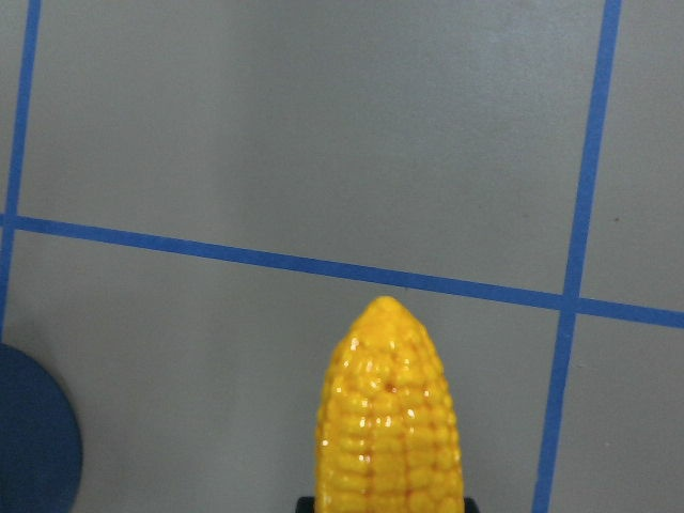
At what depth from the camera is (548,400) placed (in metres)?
0.310

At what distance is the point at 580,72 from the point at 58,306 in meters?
0.385

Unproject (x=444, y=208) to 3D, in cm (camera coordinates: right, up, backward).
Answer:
(6.6, 3.0, -31.8)

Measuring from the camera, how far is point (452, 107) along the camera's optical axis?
0.317m

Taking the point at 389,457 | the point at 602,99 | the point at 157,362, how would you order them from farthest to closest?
the point at 157,362
the point at 602,99
the point at 389,457

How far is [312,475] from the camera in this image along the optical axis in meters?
0.330

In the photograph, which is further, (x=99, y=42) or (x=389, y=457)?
(x=99, y=42)

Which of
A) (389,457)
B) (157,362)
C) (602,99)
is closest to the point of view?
(389,457)

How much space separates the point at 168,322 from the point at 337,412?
9.22 inches

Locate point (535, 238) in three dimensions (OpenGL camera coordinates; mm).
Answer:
(122, 10, -311)

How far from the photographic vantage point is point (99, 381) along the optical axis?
1.142 feet

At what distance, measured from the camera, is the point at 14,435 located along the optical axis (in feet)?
1.043

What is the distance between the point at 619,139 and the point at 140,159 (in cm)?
31.4

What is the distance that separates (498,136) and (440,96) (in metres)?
0.045

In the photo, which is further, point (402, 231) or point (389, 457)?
point (402, 231)

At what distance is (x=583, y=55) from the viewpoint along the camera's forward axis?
1.009 ft

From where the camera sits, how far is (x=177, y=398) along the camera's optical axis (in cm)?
34.1

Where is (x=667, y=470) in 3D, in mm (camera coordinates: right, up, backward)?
(200, -133, -302)

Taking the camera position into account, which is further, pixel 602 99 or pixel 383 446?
pixel 602 99

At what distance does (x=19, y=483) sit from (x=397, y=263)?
0.283 metres

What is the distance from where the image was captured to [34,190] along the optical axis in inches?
13.87

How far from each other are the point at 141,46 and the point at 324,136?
0.474ft

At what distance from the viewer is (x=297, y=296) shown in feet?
1.082
